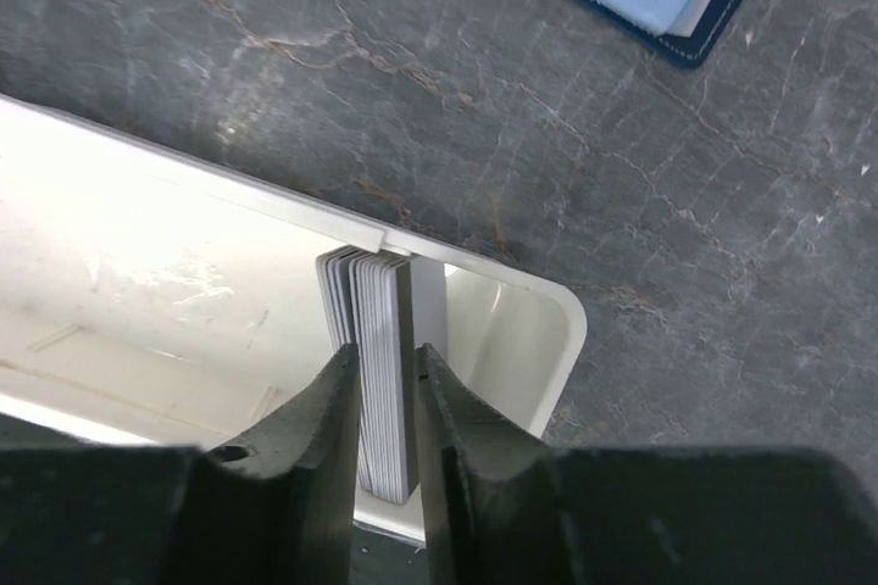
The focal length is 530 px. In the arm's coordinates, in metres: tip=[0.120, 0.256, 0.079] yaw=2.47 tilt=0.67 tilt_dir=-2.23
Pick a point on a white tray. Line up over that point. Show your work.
White tray: pixel (103, 307)
Spot straight below the gripper: (387, 345)
Error right in the image ≈ -0.120 m
Error up in the image ≈ -0.005 m (measured parallel to the ground, though from here the point appears above the landing spot)
Image right, in the arm's axes = (cos(yaw), sin(yaw)) = (cos(2.47), sin(2.47)) = (-0.783, 0.622)
Image up, in the arm's axes = (-sin(yaw), cos(yaw)) = (-0.622, -0.783)
Move = error right × image right + error up × image up = -0.120 × (-0.783, 0.622) + (-0.005) × (-0.622, -0.783) = (0.097, -0.071) m
New position = tip + move = (0.120, 0.256) + (0.097, -0.071) = (0.217, 0.185) m
Length of the move = √(0.097² + (-0.071)²) = 0.120 m
Lined up to begin with (within 0.02 m)? 0.120 ≥ 0.02, so no
